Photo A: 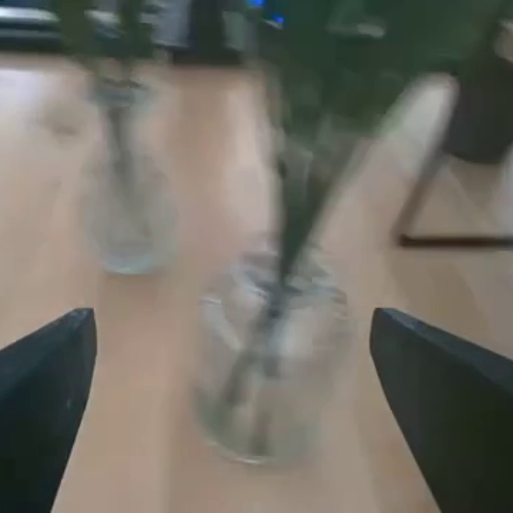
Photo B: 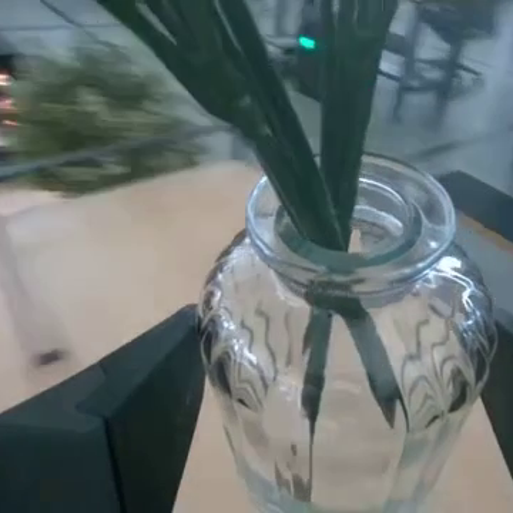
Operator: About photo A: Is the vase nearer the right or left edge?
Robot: left
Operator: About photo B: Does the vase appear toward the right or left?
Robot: right
